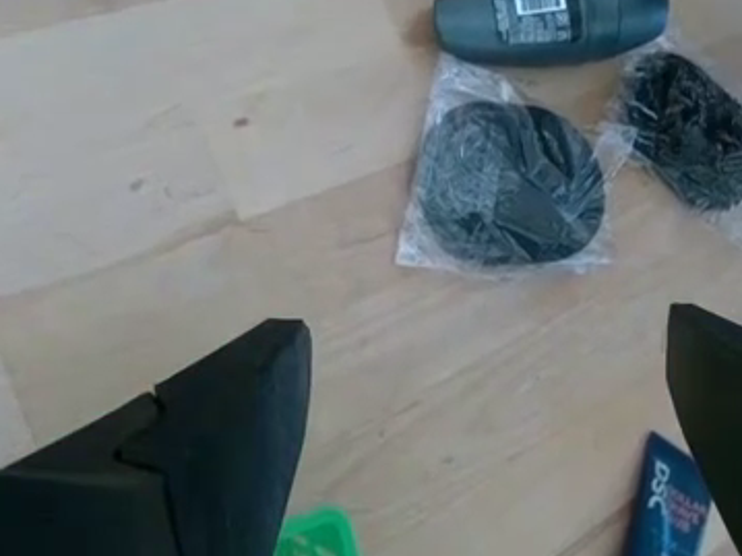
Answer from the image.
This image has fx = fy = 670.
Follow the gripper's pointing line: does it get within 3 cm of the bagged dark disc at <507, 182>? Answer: Nope.
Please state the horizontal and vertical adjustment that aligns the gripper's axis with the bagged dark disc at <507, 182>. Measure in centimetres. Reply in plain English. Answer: To center the bagged dark disc at <507, 182> on the tool axis, the gripper moves 2.7 cm to the right and 3.4 cm down.
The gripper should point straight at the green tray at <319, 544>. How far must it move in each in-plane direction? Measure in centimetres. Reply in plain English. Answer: Shift it 4.2 cm to the left and 11.0 cm down.
